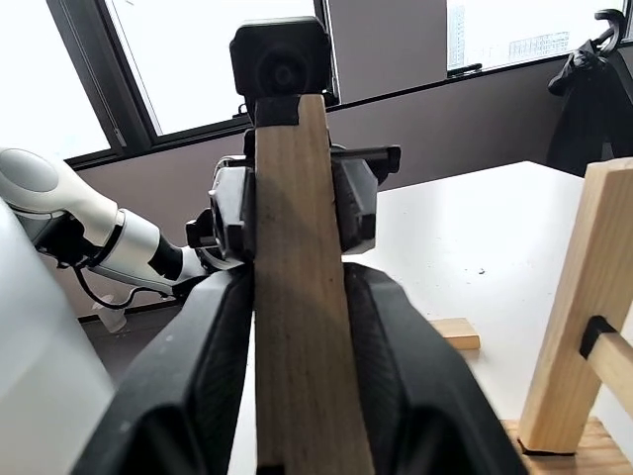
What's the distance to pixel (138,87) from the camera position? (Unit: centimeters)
137.6 cm

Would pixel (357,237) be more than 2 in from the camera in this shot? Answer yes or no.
Yes

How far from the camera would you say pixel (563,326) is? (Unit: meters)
0.187 m

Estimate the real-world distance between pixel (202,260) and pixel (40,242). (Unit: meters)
0.155 m

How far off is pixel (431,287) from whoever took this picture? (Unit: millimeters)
452 mm

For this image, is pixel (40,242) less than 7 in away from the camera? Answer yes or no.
No

